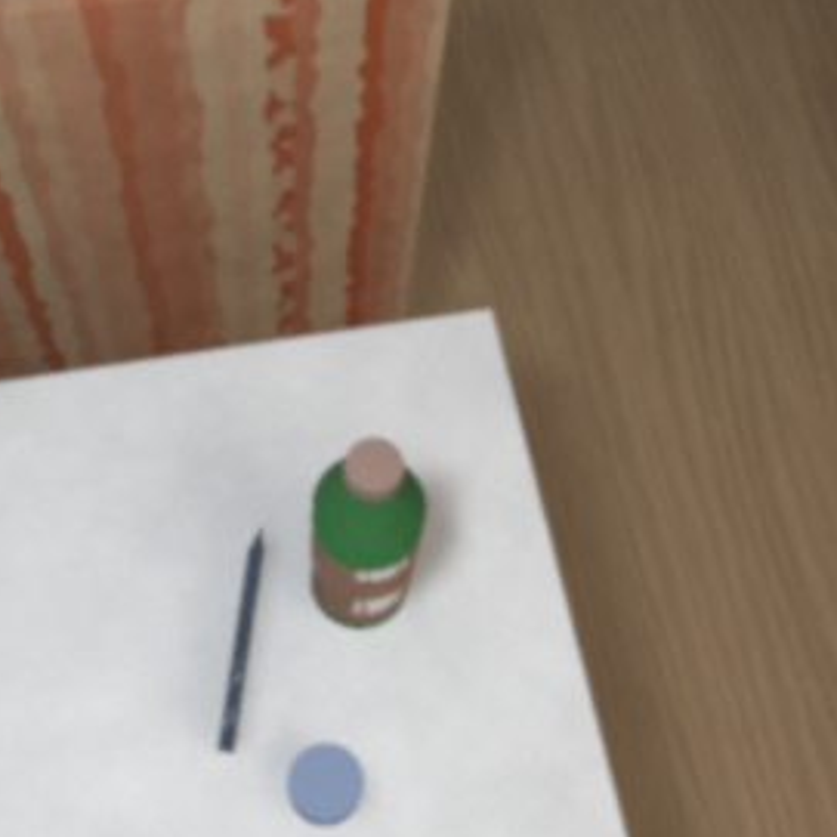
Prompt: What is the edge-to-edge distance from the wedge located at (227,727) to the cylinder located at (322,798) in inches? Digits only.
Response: 1.4

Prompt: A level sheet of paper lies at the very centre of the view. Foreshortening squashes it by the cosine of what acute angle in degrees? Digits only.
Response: 24

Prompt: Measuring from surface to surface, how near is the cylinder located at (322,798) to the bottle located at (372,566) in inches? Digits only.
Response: 3.0

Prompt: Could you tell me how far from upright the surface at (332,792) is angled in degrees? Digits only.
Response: 90

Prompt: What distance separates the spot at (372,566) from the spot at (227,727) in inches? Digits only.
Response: 5.6

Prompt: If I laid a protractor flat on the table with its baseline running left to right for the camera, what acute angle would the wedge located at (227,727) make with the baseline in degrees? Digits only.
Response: 85

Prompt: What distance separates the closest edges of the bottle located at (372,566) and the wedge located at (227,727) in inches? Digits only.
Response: 1.2

